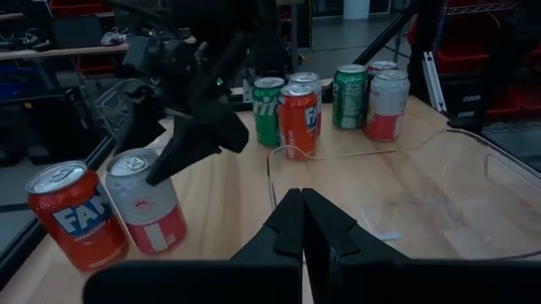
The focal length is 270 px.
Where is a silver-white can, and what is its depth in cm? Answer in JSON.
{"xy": [145, 201], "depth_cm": 29.2}
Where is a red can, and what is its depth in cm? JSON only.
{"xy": [75, 214], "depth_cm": 28.1}
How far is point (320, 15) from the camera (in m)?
4.95
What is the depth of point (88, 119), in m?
2.28
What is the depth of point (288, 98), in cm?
43.3
